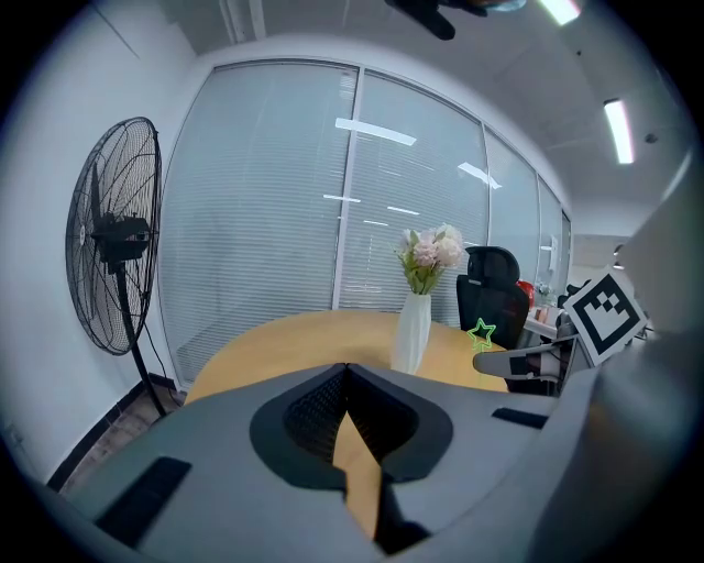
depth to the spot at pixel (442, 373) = 15 in
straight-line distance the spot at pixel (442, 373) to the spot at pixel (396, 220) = 31 in
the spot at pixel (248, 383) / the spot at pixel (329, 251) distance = 27 in
